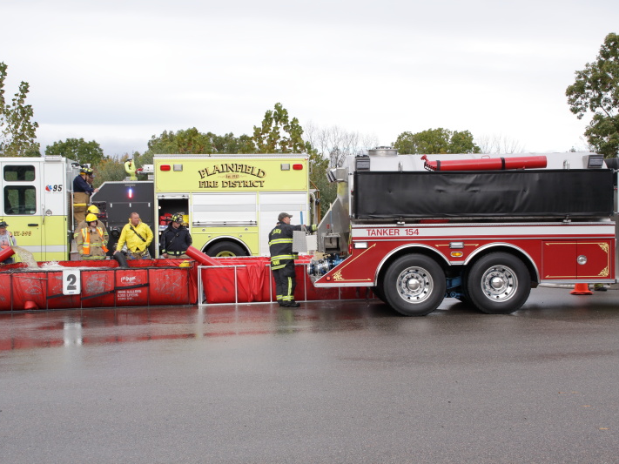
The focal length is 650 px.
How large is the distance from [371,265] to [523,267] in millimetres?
2444

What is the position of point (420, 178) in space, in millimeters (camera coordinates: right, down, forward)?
(1784, -864, 10423)

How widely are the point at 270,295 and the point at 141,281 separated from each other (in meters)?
2.38

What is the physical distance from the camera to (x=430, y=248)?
10.3m

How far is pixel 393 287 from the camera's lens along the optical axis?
33.7ft

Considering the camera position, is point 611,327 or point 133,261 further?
point 133,261

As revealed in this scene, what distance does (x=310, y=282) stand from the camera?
12.5 m

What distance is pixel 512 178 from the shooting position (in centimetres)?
1048

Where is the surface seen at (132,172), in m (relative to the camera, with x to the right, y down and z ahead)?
(-4.45, -1.49, 16.54)

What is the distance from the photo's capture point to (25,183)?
15.0 meters

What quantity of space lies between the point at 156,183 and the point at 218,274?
12.9ft

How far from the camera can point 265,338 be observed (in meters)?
8.58

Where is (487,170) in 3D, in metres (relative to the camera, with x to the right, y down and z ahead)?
(2.88, -1.00, 10.54)

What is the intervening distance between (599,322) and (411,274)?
2.83 m

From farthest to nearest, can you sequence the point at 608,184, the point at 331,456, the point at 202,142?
the point at 202,142, the point at 608,184, the point at 331,456

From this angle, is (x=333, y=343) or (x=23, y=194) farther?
(x=23, y=194)

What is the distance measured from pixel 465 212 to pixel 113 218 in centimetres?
872

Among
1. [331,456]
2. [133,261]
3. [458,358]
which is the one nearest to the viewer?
[331,456]

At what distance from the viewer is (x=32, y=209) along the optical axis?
49.2 ft

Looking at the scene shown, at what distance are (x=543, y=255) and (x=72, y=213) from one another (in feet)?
34.3

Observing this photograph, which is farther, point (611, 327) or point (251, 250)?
point (251, 250)

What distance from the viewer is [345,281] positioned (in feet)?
34.1

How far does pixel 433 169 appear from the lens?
10.6 metres
